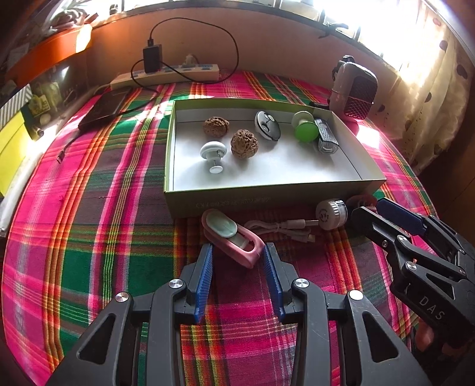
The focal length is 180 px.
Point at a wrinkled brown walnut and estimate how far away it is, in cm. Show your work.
Pixel: (245, 145)
Edge pixels: (244, 129), (244, 158)
Size in the image = 158 - 129 = 29 px
Real size ≈ 3.0 cm
Depth = focal length × real size / size in the image = 180 × 3.0 / 29 = 18.6 cm
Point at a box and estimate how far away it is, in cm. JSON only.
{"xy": [286, 173], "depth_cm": 19.0}
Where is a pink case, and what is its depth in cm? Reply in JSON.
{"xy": [246, 257], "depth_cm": 11.4}
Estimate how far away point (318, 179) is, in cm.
19.3
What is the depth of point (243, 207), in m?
0.148
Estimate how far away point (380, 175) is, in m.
0.174
